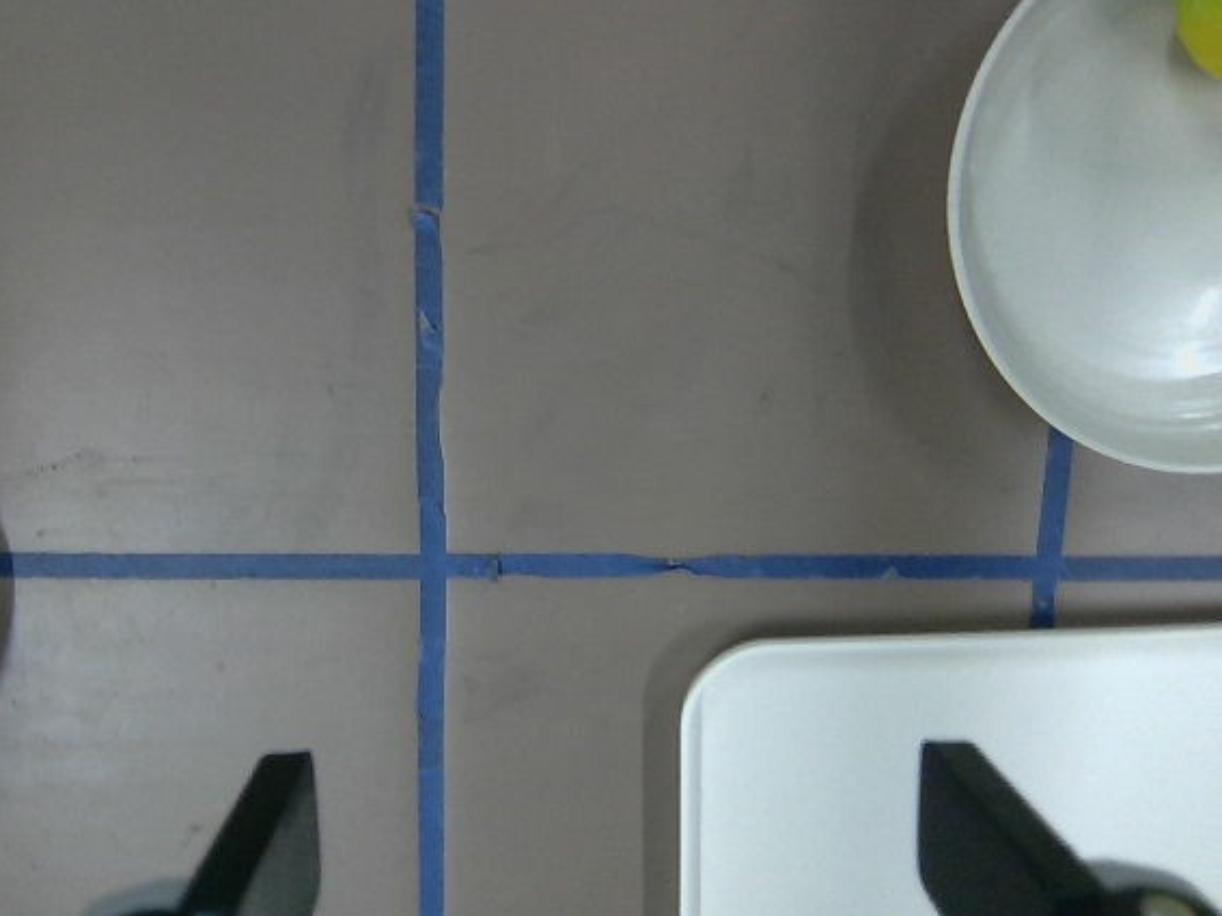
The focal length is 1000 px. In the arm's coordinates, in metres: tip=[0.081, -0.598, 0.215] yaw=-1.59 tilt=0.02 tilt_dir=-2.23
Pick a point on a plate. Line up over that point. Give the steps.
Plate: pixel (1085, 169)
Spot straight below the gripper: (561, 501)
Gap right in the image ≈ 0.190 m
Gap up in the image ≈ 0.119 m
Image right, in the arm's axes = (cos(yaw), sin(yaw)) = (cos(-1.59), sin(-1.59)) = (-0.019, -1.000)
Image up, in the arm's axes = (-sin(yaw), cos(yaw)) = (1.000, -0.019)
Move = gap right * image right + gap up * image up = 0.190 * (-0.019, -1.000) + 0.119 * (1.000, -0.019) = (0.115, -0.192) m
New position = tip + move = (0.081, -0.598) + (0.115, -0.192) = (0.196, -0.790) m
Length of the move = sqrt(0.115^2 + (-0.192)^2) = 0.224 m
Lined up before moving (within 0.02 m)? 0.224 >= 0.02, so no
